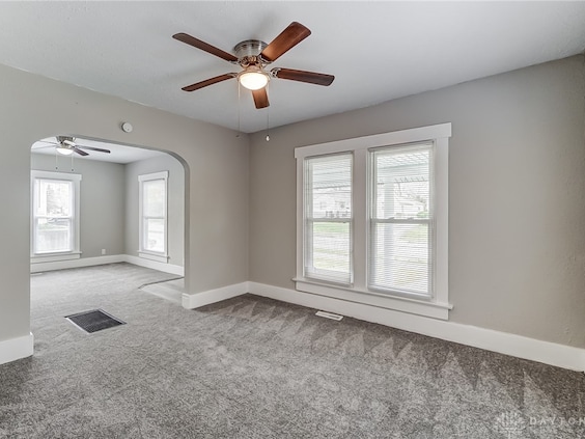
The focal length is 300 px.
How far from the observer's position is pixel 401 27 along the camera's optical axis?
2.07 meters

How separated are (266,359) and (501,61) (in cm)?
320

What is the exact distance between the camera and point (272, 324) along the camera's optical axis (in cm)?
338

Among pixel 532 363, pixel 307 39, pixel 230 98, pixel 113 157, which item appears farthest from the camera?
pixel 113 157

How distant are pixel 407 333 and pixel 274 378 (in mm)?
1611

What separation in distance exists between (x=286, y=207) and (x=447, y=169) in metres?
2.05

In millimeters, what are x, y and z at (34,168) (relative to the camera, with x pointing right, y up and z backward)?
(-5346, 1051, -5870)

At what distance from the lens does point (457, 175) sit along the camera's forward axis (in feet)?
9.80

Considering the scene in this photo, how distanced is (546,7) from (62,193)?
8101mm

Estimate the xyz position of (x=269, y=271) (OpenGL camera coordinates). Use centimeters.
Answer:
(-36, -79, -447)

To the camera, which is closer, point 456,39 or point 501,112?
point 456,39

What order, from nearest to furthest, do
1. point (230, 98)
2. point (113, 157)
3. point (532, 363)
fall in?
point (532, 363), point (230, 98), point (113, 157)

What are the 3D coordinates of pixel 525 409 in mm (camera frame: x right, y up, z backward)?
(1503, -1231, -2009)

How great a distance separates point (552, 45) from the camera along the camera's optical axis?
233cm

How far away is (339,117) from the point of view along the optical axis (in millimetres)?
3766

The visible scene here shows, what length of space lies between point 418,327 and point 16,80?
4.45m

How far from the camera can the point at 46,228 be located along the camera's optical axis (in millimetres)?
6148

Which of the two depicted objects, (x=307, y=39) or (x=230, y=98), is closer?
(x=307, y=39)

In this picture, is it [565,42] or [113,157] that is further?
[113,157]

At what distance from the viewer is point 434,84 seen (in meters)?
2.98

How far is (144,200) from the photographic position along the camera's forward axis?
6.86 m

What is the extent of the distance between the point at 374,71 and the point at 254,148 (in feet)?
7.73

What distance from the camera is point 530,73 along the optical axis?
8.73ft
